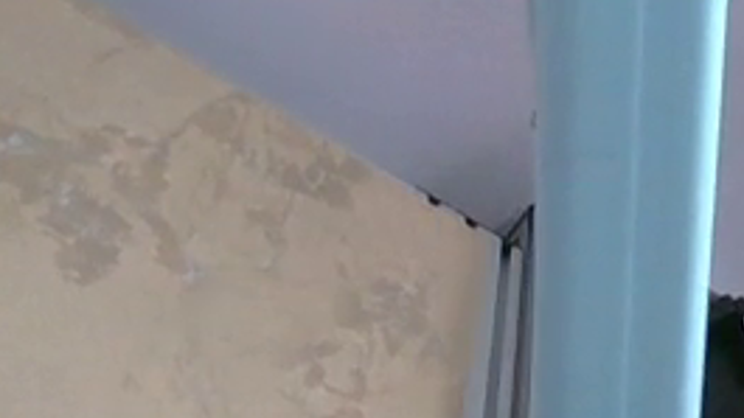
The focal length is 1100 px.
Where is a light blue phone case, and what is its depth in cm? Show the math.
Position in the image: (633, 194)
Edge pixels: (537, 182), (714, 182)
Size in pixels = 714 - 537 = 177 px
Actual size ≈ 1.2 cm
Distance = focal length × actual size / size in pixels = 1100 × 1.2 / 177 = 7.5 cm
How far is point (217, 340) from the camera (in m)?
0.51
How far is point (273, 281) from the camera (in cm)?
56.3
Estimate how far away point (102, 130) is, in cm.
56.6
